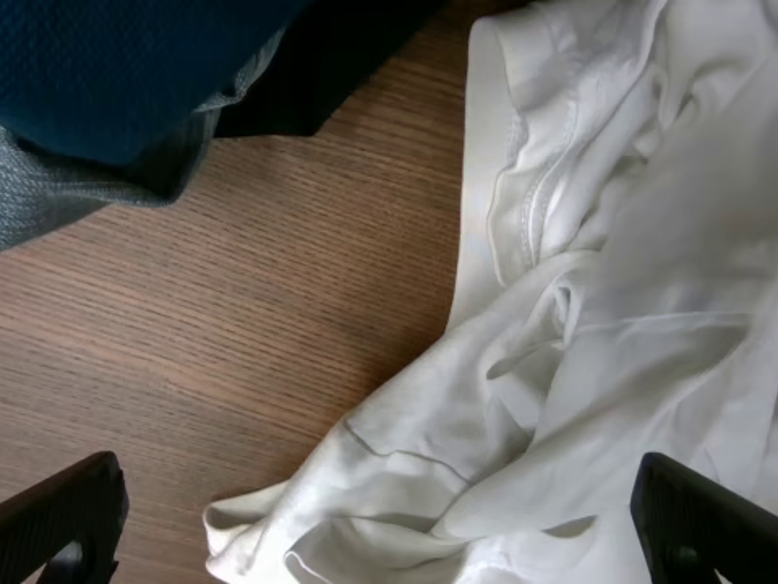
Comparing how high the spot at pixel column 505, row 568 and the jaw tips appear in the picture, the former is lower.
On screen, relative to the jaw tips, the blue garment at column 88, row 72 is higher.
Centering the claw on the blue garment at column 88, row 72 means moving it 4 cm left and 7 cm up.
